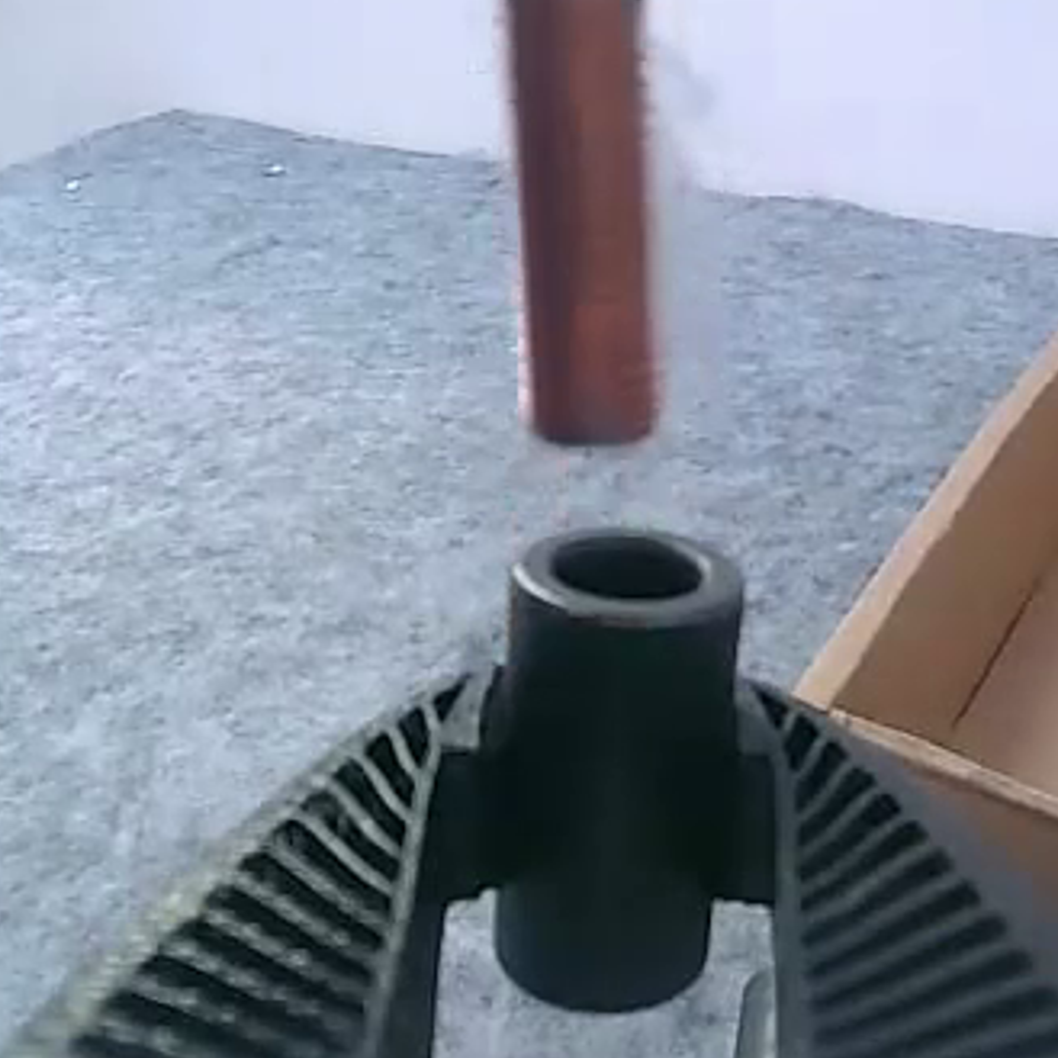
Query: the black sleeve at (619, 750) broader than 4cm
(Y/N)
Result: N.
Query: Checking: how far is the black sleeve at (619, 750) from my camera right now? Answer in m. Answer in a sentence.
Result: The range from the camera to the black sleeve at (619, 750) is 0.110m.
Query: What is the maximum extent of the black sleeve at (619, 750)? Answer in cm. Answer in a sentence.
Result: The span of the black sleeve at (619, 750) along its longest direction is 3.9cm.
